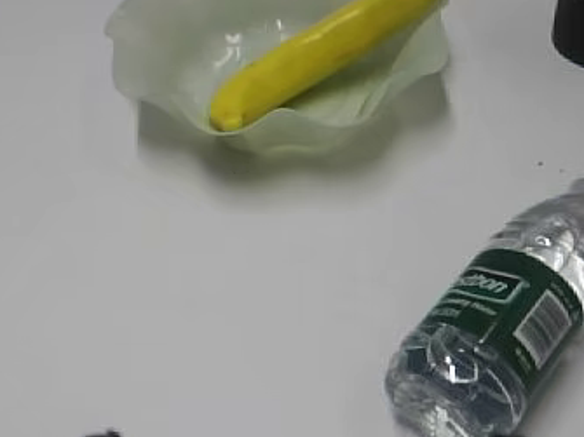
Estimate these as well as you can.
(1) Distance to the spot at pixel x=95, y=18 exceeds distance to the spot at pixel x=396, y=65 by how much?
[a] 95.6 centimeters
[b] 10.1 centimeters
[c] 45.3 centimeters
[d] 21.4 centimeters
Solution: b
(2) How far from the camera would you say the spot at pixel x=541, y=91 is?
[a] 56.2 centimeters
[b] 104.0 centimeters
Solution: a
(3) How far away from the viewer does the spot at pixel x=398, y=429 sit?
[a] 25.3 centimeters
[b] 38.9 centimeters
[c] 16.4 centimeters
Solution: b
(4) depth of the spot at pixel x=304, y=181
[a] 26.5 centimeters
[b] 100.2 centimeters
[c] 13.6 centimeters
[d] 51.5 centimeters
Solution: d
(5) From where this photo was taken, how far away is the spot at pixel x=387, y=152?
[a] 53.0 centimeters
[b] 82.5 centimeters
[c] 128.6 centimeters
Solution: a
(6) how far away is the spot at pixel x=203, y=262 from the camera in this shot
[a] 398.1 centimeters
[b] 195.9 centimeters
[c] 96.4 centimeters
[d] 47.4 centimeters
Solution: d
(7) In three-dimensional space, how far apart are the spot at pixel x=304, y=181 and the spot at pixel x=203, y=262?
[a] 4.5 centimeters
[b] 8.4 centimeters
[c] 15.7 centimeters
[d] 29.5 centimeters
Solution: b
